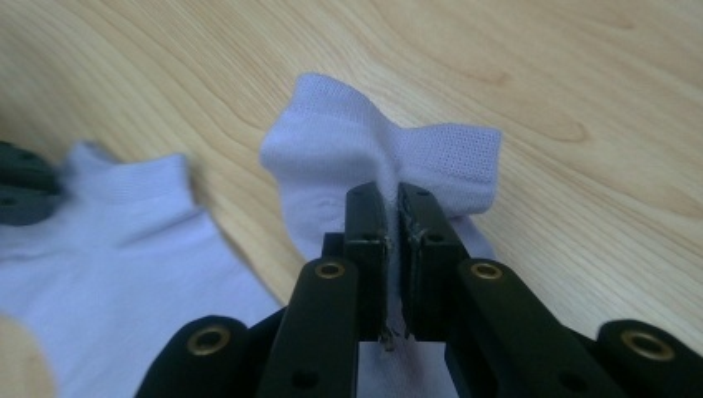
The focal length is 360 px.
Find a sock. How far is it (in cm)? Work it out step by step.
Position in the image: (123, 269)
Edge pixels: (25, 324), (202, 210)
Span in the image = sqrt((202 - 25)^2 + (324 - 210)^2) = 211 px
Actual span: about 8.2 cm
Depth = focal length * actual span / span in the image = 360 * 8.2 / 211 = 14.0 cm
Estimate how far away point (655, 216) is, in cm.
14.0
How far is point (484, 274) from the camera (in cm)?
7.0
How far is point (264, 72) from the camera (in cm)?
17.7
